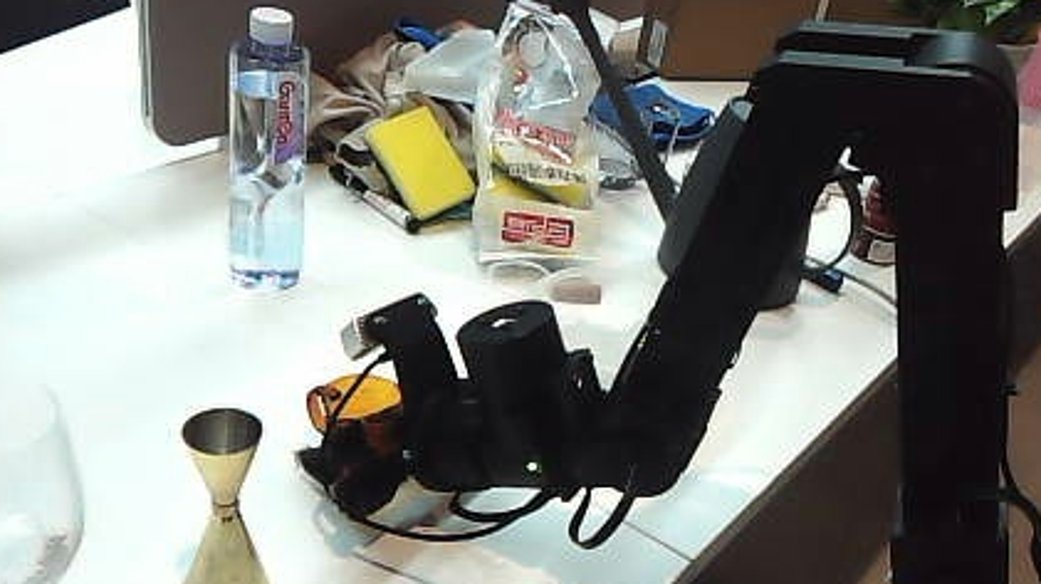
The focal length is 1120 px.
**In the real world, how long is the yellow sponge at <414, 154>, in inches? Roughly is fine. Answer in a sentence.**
Based on the photo, the length of the yellow sponge at <414, 154> is estimated at 4 inches.

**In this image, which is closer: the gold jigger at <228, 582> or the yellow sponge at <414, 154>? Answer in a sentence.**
Between the gold jigger at <228, 582> and the yellow sponge at <414, 154>, the one that comes first in depth is the gold jigger.

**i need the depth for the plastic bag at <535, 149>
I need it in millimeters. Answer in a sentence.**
Relative to the camera, the plastic bag at <535, 149> sits at a depth of 1098 millimeters.

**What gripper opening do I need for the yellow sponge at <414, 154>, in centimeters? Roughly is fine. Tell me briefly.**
The yellow sponge at <414, 154> measures 7 centimeters across.

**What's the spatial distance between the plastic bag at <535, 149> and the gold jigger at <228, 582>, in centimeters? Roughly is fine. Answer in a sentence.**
Between the plastic bag at <535, 149> and the gold jigger at <228, 582>, the distance is 58 centimeters.

